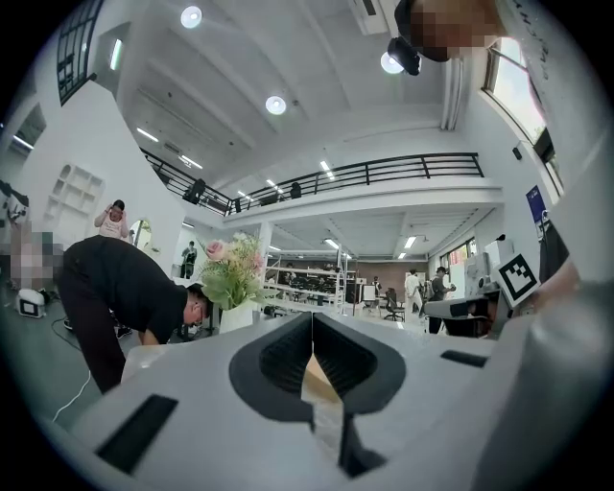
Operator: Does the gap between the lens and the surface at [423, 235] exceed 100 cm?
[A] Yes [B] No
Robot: A
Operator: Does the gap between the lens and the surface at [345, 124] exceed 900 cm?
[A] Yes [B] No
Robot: B
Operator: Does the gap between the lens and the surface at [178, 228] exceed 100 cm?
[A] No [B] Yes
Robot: B
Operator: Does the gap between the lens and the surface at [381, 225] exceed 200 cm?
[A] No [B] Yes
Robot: B
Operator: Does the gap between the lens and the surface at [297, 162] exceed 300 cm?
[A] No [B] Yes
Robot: B
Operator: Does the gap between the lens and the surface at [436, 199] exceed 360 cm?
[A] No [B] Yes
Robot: A
